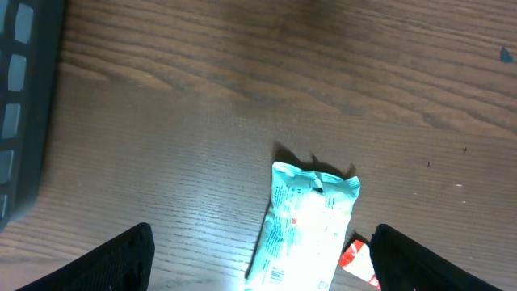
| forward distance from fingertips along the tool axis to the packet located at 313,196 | 11.7 cm |
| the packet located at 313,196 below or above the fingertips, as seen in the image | Above |
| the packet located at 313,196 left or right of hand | Right |
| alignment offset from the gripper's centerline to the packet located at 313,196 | Right: 4.7 cm, down: 6.9 cm |
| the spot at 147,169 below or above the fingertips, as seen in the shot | Above |
